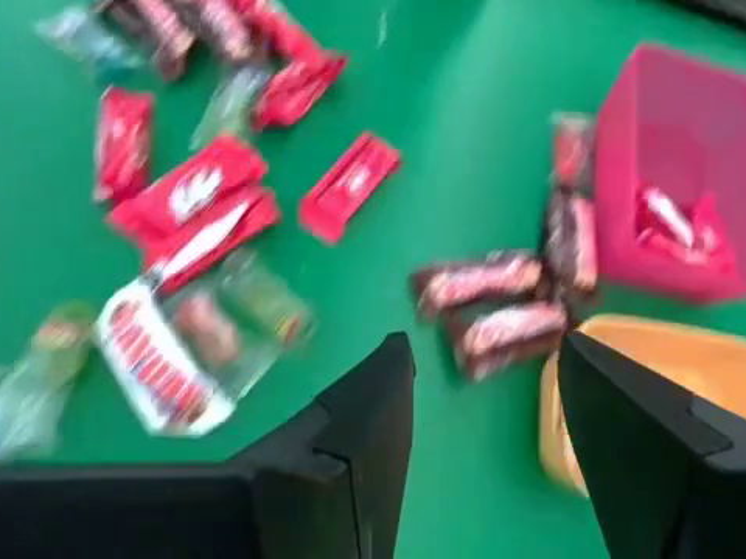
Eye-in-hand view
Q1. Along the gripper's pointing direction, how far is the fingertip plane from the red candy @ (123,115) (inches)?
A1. Around 9.6 in to go.

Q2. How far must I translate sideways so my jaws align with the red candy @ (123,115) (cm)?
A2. Close to 21.2 cm to the left.

